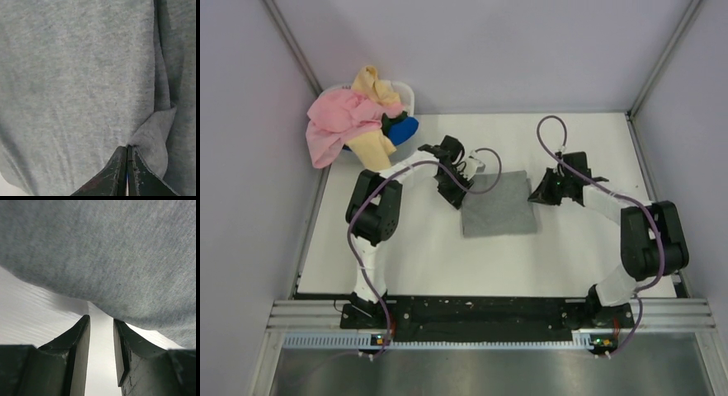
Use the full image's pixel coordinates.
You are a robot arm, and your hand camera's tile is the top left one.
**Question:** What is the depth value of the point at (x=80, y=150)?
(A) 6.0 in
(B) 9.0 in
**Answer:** B

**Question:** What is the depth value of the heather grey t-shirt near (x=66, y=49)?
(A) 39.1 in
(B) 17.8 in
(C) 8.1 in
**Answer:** C

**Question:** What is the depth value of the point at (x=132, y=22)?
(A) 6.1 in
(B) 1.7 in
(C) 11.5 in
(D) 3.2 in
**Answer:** A

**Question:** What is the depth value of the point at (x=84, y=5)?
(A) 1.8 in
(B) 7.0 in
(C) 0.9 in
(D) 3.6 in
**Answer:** B

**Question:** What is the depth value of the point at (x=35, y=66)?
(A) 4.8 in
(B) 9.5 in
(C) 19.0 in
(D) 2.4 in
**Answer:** B

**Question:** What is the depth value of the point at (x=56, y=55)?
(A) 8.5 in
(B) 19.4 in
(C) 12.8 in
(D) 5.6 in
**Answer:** A

